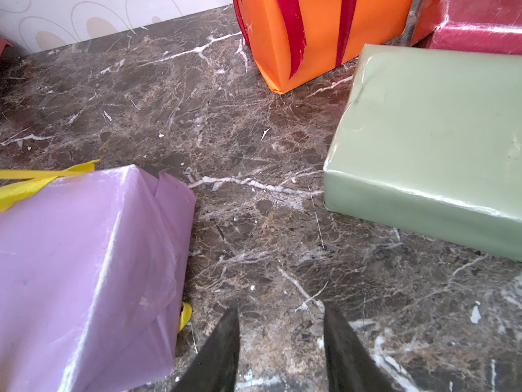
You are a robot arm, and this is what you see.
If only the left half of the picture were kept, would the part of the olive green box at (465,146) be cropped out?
yes
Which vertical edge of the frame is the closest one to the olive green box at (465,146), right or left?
right
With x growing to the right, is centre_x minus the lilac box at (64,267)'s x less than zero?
no
